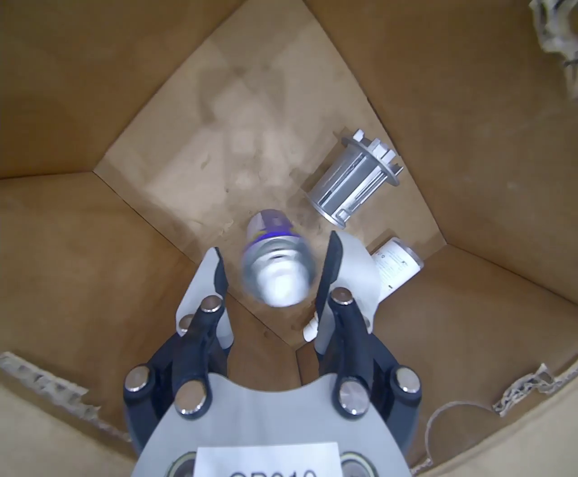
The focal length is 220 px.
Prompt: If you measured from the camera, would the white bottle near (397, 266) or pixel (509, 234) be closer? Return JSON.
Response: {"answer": "pixel (509, 234)"}

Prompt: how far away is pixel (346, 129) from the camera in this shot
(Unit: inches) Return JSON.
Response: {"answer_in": 7.4}

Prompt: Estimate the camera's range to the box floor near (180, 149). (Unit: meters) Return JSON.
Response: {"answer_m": 0.184}

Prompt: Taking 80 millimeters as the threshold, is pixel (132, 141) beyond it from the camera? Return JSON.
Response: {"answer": true}

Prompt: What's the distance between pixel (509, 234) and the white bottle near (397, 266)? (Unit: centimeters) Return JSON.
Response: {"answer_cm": 8.7}

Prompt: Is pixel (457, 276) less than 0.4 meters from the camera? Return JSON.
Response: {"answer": true}

